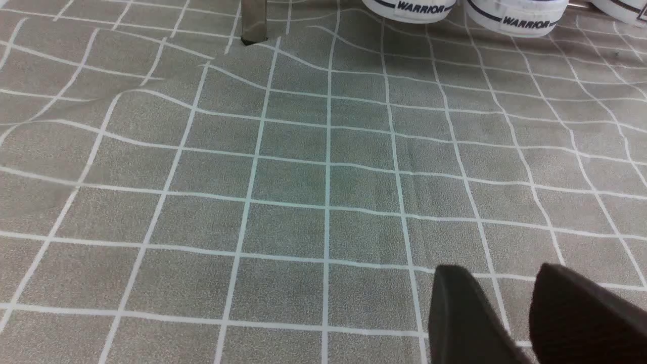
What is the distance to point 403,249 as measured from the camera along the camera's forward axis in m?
0.269

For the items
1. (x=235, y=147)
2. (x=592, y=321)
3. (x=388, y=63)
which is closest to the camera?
(x=592, y=321)

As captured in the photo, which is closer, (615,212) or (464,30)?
(615,212)

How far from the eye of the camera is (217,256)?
0.824ft

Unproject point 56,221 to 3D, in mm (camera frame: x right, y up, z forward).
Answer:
(-149, -19, 255)

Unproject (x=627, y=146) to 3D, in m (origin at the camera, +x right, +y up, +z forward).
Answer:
(0.243, 0.033, 0.369)

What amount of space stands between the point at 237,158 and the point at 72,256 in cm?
11.2

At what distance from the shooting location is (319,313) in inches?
9.18

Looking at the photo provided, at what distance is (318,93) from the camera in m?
0.367

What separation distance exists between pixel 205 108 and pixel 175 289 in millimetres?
149

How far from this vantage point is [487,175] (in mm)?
325

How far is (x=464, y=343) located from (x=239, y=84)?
0.307m

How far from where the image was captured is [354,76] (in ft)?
1.280

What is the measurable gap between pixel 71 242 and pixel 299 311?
0.129m

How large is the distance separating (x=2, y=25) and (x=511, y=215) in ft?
1.368

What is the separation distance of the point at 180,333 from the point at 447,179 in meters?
0.198

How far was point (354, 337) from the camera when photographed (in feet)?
0.741

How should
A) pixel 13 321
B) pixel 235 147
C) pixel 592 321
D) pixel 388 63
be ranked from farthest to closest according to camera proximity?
1. pixel 388 63
2. pixel 235 147
3. pixel 13 321
4. pixel 592 321

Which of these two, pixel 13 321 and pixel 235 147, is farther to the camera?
pixel 235 147

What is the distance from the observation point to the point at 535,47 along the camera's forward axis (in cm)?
47.5

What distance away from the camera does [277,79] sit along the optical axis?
37.0cm

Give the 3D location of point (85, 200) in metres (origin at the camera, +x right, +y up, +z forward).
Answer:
(-0.139, -0.008, 0.266)

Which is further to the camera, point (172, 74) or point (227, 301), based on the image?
point (172, 74)
